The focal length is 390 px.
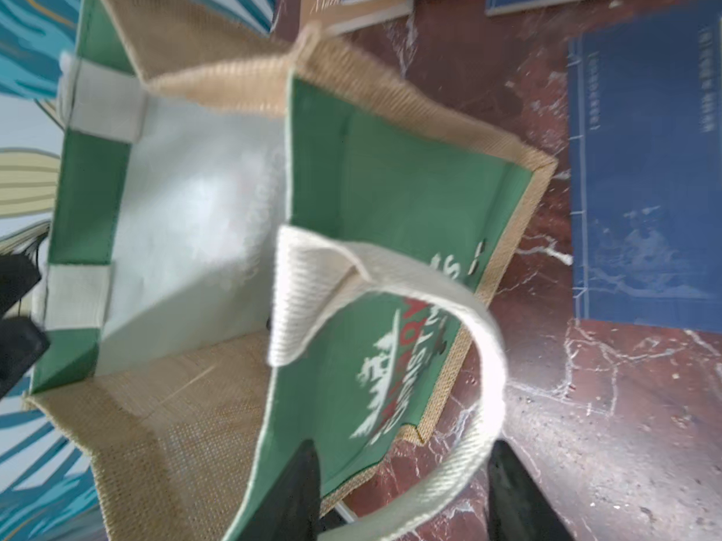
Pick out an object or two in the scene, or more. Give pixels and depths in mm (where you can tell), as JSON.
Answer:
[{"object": "white handle", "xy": [485, 353]}, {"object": "navy book", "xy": [710, 182], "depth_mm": 206}]

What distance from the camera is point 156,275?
29.2 centimetres

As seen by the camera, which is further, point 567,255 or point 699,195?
point 567,255

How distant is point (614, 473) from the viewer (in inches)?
10.28

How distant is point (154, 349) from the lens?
0.309 meters

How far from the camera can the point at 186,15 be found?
0.211 m

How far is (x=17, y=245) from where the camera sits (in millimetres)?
468

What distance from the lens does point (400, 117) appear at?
0.143m

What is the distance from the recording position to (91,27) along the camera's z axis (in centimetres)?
20.3

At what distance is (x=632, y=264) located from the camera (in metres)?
0.237

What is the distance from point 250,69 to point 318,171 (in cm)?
3.5

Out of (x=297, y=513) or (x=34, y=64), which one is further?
(x=34, y=64)

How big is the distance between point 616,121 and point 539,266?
4.17 inches

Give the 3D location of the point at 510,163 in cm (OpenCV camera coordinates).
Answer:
(10.0, -6.7, 24.8)

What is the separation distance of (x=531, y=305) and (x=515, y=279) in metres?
0.022

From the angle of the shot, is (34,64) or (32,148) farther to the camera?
(32,148)

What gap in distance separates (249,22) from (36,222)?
0.342m

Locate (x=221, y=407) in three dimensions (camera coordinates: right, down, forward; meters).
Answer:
(-0.091, 0.084, 0.282)
